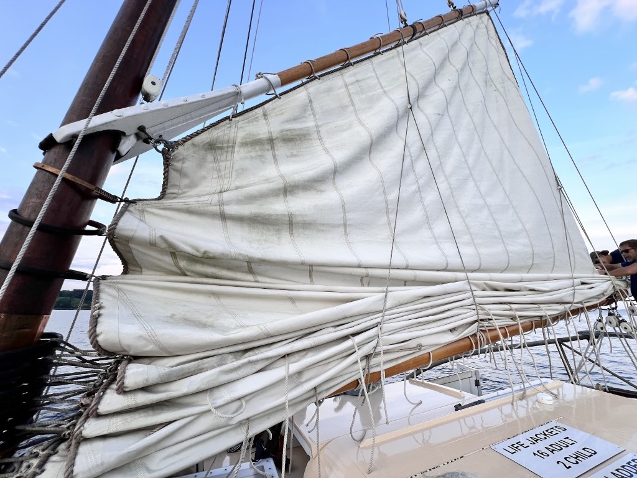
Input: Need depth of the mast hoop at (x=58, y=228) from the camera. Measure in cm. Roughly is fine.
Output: 147 cm
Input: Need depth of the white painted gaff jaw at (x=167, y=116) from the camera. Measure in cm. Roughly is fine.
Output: 173 cm
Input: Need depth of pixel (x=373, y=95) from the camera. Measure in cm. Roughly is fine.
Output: 257 cm
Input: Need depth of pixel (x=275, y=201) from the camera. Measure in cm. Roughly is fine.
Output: 187 cm
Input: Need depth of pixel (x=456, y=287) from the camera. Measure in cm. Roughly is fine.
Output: 200 cm
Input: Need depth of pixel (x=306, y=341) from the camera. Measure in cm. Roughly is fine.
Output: 156 cm
